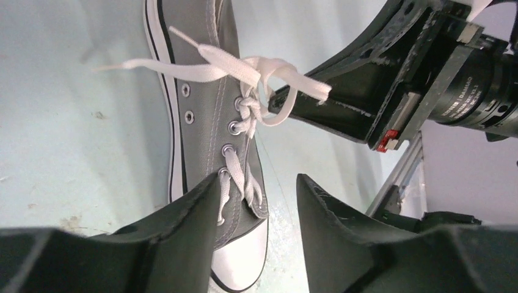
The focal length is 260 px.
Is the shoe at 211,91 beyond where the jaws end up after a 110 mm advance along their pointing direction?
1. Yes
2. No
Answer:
2
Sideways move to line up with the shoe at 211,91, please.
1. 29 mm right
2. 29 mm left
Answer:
2
